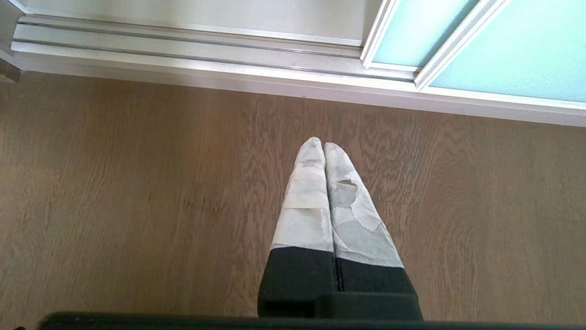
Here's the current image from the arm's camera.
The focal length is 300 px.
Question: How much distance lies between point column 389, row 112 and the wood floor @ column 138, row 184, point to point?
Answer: 55.8 centimeters

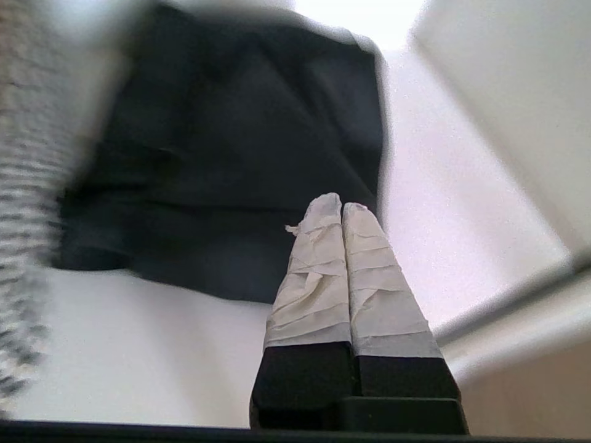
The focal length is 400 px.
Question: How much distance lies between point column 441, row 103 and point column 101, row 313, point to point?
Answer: 60.9 centimeters

